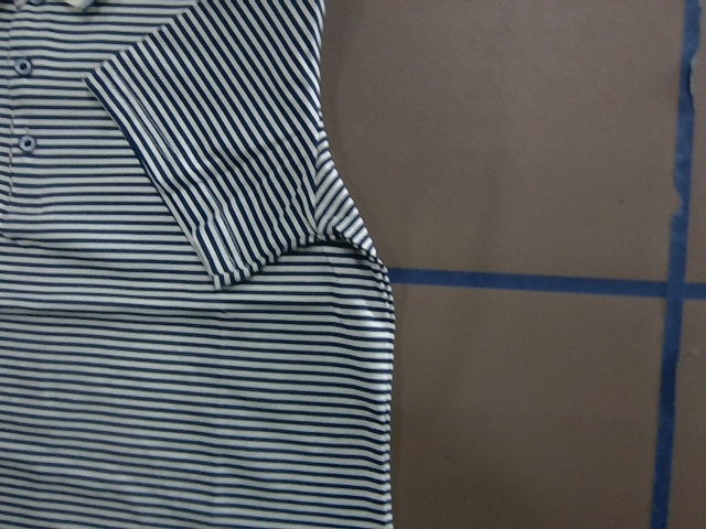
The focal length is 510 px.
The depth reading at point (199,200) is 0.322 m.
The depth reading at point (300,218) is 0.314 m.
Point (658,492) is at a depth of 0.300 m.
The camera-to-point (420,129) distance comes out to 0.315 m.
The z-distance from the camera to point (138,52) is 0.323 m.
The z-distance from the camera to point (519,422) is 0.308 m.
